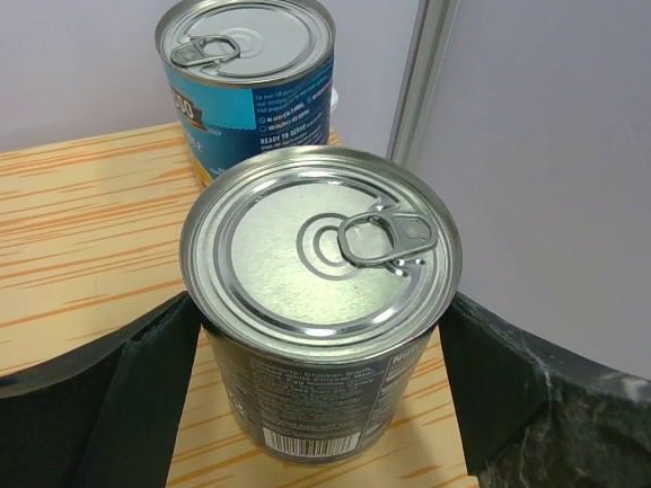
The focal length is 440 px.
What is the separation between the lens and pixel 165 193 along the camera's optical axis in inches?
11.40

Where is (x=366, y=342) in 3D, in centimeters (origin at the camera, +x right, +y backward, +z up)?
(1.0, -11.1, -2.5)

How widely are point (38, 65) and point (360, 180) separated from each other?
0.384m

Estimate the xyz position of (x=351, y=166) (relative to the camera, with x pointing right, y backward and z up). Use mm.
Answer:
(9, -150, 26)

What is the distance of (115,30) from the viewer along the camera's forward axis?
390 millimetres

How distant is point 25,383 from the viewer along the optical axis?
7.5 centimetres

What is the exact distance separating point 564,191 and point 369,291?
1.177 ft

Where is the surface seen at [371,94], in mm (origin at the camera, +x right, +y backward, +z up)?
(59, -565, 192)

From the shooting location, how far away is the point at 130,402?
9.6cm

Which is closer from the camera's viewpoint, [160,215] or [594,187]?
[160,215]

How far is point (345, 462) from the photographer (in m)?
0.193

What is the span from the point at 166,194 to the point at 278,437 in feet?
0.607

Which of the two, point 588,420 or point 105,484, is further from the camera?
point 105,484

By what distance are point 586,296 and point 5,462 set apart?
1.498 feet

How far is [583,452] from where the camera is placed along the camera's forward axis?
2.58 inches

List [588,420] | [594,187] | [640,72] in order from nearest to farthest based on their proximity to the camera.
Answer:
[588,420]
[640,72]
[594,187]

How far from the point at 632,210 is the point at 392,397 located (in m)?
0.312

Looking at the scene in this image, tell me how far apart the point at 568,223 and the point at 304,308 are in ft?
1.239

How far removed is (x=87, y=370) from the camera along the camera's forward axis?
82mm

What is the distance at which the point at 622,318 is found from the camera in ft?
1.253

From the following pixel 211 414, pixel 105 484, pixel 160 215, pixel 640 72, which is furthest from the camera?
pixel 640 72

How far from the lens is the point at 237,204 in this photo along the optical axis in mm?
138
